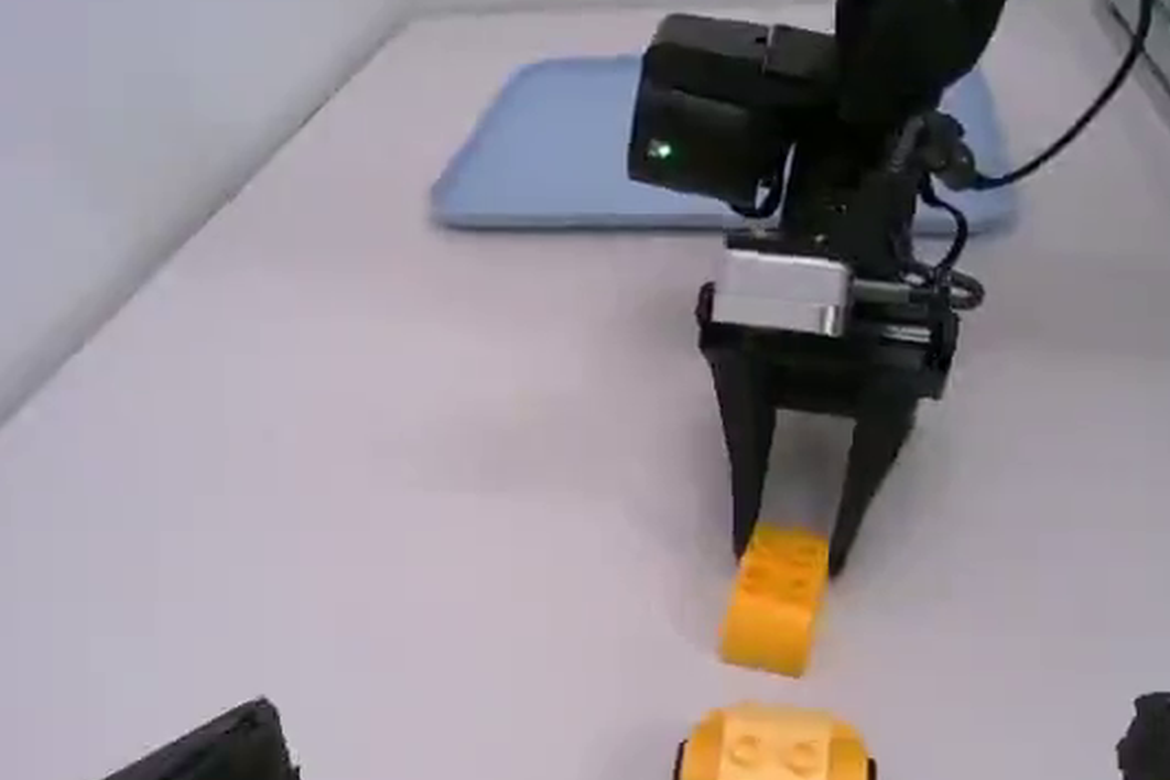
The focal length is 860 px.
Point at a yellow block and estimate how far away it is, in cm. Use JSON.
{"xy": [767, 629], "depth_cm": 30.8}
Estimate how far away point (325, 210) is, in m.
0.59
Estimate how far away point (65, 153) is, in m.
0.50
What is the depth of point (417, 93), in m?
0.74
